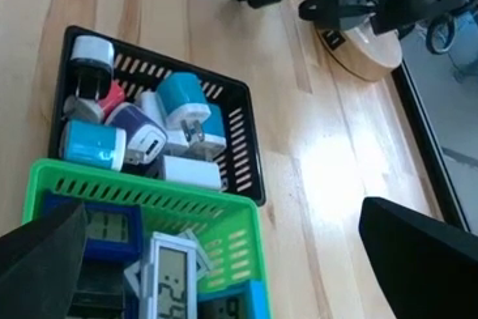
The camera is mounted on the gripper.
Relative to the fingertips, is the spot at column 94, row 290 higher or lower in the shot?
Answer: lower
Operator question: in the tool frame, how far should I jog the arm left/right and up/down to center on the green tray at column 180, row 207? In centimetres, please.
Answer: 2.0 cm to the left; 8.0 cm down
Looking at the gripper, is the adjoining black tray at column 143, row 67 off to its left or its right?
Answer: left
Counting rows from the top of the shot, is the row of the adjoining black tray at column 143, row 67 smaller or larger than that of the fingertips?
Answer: smaller
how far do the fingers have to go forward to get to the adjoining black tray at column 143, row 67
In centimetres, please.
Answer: roughly 23.7 cm
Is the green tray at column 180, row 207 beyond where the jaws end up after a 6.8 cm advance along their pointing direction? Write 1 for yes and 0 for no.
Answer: 1
